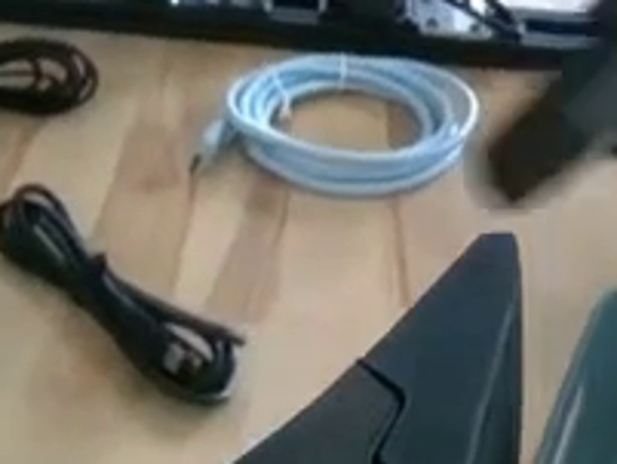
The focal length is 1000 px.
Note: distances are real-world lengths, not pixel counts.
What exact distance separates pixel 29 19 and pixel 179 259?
0.267 m

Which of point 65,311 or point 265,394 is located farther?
point 65,311

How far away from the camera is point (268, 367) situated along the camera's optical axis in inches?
16.28

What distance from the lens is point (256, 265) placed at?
467 mm

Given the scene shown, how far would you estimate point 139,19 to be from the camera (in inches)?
25.99

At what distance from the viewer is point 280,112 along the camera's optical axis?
1.901 ft

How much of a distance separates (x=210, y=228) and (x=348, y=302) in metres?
0.081

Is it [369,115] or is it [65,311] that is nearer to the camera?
[65,311]

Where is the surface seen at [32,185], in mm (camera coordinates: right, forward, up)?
(-117, 468, 22)

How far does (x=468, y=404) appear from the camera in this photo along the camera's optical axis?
2.71 inches

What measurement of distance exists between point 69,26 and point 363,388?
0.624 meters

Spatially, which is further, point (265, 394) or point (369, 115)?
point (369, 115)

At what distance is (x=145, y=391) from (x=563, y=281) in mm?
194

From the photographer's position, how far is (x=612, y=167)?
1.850 feet

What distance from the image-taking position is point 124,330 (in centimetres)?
40.6

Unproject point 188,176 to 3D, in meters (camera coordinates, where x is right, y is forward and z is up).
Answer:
(-0.057, 0.526, 0.029)

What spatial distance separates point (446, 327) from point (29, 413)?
0.329 m

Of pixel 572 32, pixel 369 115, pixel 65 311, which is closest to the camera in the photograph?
pixel 65 311

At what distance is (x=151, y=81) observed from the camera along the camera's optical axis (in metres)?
0.612

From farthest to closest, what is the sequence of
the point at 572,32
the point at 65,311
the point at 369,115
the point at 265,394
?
the point at 572,32 > the point at 369,115 > the point at 65,311 > the point at 265,394

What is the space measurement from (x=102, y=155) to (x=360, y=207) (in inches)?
5.28

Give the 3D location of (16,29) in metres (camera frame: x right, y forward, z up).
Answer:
(-0.177, 0.658, 0.128)

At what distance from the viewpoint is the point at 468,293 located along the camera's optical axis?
0.287ft
